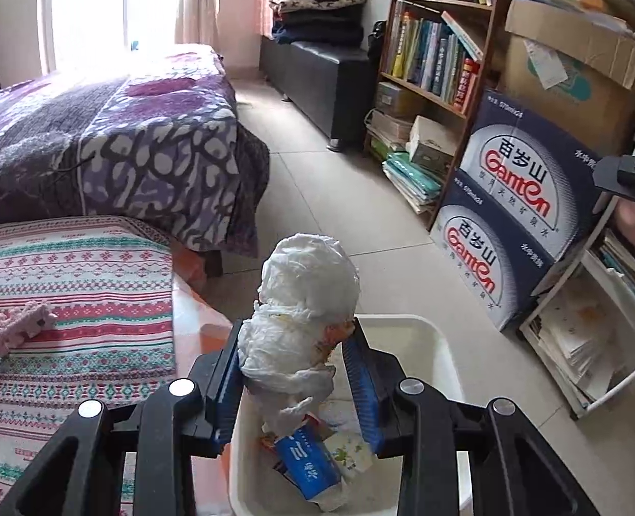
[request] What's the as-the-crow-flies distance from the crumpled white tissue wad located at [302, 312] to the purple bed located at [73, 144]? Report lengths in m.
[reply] Estimated: 0.537 metres.
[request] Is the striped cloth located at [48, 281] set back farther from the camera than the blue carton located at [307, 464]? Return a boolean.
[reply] false
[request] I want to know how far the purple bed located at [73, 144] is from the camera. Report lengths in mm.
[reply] The depth is 383 millimetres.
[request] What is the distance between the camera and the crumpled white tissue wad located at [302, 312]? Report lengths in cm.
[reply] The crumpled white tissue wad located at [302, 312] sits about 9.6 centimetres away.
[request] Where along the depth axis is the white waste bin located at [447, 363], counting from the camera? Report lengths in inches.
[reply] Looks like 12.0 inches.
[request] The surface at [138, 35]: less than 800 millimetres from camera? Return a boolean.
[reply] false
